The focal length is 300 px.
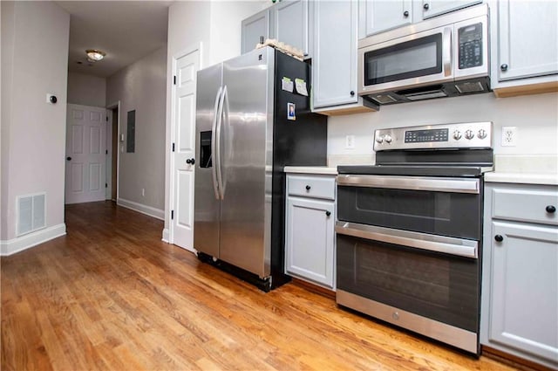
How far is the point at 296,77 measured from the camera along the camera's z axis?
2.26 metres

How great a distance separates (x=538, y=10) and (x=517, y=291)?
134 centimetres

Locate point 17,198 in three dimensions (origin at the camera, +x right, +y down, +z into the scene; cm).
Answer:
(-265, 13, 304)

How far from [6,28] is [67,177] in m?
3.51

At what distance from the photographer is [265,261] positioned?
2.11 metres

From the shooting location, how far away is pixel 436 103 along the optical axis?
2021 millimetres

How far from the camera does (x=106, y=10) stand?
145 inches

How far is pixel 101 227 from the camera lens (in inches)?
159

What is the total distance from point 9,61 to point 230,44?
2191 millimetres

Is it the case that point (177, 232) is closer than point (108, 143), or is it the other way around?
point (177, 232)

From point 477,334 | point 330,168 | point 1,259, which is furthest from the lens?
point 1,259

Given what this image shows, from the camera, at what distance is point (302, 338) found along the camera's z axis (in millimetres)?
1562

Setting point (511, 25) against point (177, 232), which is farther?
point (177, 232)

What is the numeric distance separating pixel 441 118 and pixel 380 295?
48.0 inches

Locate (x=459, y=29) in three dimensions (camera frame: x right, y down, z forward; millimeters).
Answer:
(980, -850, 1639)

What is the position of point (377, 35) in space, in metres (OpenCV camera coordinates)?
(0.64, -0.97, 1.94)

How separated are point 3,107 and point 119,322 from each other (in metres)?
2.73

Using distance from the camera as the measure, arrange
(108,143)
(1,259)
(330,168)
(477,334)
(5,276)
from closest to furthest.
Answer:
(477,334)
(330,168)
(5,276)
(1,259)
(108,143)

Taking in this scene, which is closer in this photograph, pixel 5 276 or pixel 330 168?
pixel 330 168

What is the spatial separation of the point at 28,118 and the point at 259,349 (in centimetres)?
339

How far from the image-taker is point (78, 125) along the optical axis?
240 inches

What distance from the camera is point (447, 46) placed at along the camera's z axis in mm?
1663

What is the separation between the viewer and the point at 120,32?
4.31 metres
